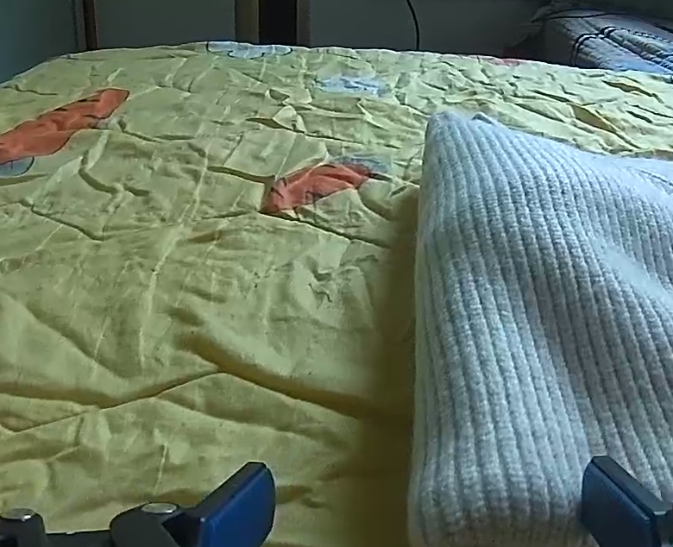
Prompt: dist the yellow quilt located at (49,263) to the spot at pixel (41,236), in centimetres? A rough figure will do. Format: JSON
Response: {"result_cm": 4}

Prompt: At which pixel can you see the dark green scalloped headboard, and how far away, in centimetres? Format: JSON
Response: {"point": null, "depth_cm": null}

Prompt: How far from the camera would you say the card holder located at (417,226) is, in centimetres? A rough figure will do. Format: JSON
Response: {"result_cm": null}

